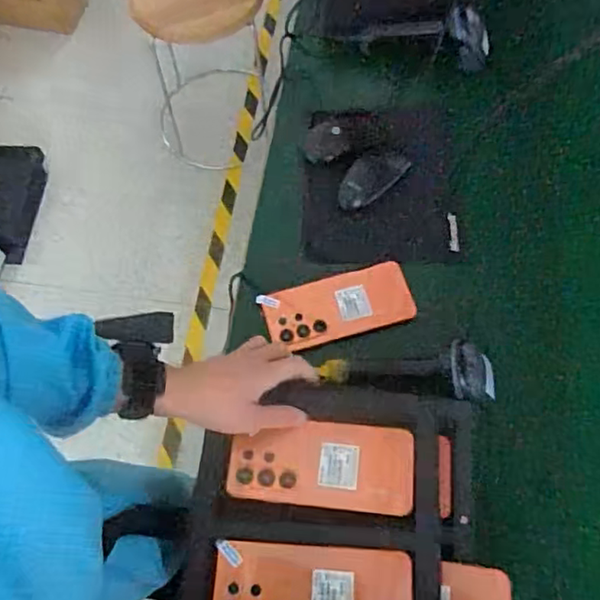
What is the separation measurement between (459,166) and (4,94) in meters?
1.433

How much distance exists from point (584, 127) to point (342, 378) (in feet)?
1.411

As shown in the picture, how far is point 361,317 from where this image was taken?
2.293ft

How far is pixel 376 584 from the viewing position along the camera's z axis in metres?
0.525

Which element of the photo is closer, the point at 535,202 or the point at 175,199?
the point at 535,202

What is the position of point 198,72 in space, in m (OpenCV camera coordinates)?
(-0.290, -0.648, 1.720)

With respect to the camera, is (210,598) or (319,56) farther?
(319,56)

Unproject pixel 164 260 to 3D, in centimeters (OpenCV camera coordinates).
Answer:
(-34.8, -10.2, 155.9)

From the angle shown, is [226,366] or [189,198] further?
[189,198]

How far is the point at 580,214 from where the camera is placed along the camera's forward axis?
28.11 inches

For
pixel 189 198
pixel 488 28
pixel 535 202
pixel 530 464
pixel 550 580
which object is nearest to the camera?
pixel 550 580

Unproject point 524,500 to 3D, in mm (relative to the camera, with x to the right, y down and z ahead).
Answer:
(204, 181, 564)

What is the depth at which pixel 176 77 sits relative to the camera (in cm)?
170.5

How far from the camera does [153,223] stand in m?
1.598

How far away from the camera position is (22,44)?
1.810 meters

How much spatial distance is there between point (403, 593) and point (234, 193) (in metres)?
1.182

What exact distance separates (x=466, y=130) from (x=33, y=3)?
145.1cm

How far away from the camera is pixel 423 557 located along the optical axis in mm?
548

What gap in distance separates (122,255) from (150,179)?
0.733 feet

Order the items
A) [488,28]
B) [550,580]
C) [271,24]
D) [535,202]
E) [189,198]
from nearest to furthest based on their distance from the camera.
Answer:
[550,580]
[535,202]
[488,28]
[189,198]
[271,24]

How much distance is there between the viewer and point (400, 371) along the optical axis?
2.079ft

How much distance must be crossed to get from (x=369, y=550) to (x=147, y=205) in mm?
1263

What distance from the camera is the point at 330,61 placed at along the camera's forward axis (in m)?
0.872
